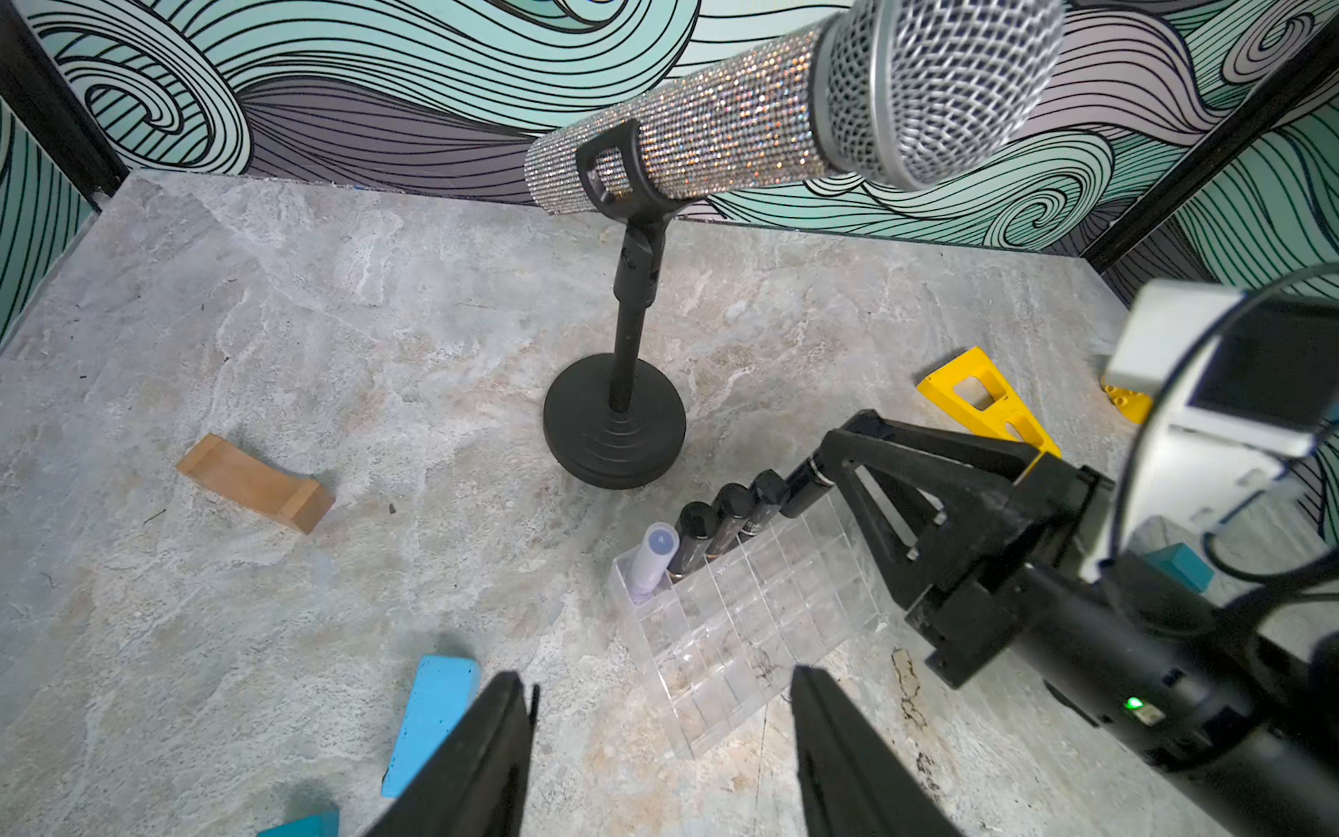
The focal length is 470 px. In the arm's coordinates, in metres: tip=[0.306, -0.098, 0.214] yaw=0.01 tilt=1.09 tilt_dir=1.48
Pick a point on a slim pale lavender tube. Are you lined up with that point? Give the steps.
Slim pale lavender tube: at (650, 563)
Going straight down, the gripper lands at: (593, 746)
Offset right in the image ≈ 0.021 m
Offset up in the image ≈ 0.077 m
Image right, in the arm's axes = (cos(yaw), sin(yaw)) = (cos(0.01), sin(0.01)) = (1.000, 0.010)
Image up, in the arm's axes = (-sin(yaw), cos(yaw)) = (-0.010, 1.000)
Move = offset right * image right + offset up * image up = 0.021 * (1.000, 0.010) + 0.077 * (-0.010, 1.000) = (0.020, 0.077) m
New position = tip + move = (0.306, -0.098) + (0.020, 0.077) = (0.326, -0.021) m
Distance to move = sqrt(0.020^2 + 0.077^2) = 0.080 m
Lined up (within 0.02 m)? 0.080 >= 0.02, so no
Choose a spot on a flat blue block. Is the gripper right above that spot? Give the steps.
Flat blue block: at (430, 716)
Going straight down, the gripper lands at: (593, 746)
Offset right in the image ≈ -0.083 m
Offset up in the image ≈ 0.010 m
Image right, in the arm's axes = (cos(yaw), sin(yaw)) = (cos(0.01), sin(0.01)) = (1.000, 0.010)
Image up, in the arm's axes = (-sin(yaw), cos(yaw)) = (-0.010, 1.000)
Move = offset right * image right + offset up * image up = -0.083 * (1.000, 0.010) + 0.010 * (-0.010, 1.000) = (-0.083, 0.009) m
New position = tip + move = (0.306, -0.098) + (-0.083, 0.009) = (0.223, -0.089) m
Distance to move = sqrt((-0.083)^2 + 0.009^2) = 0.083 m
Lined up (within 0.02 m)? 0.083 >= 0.02, so no
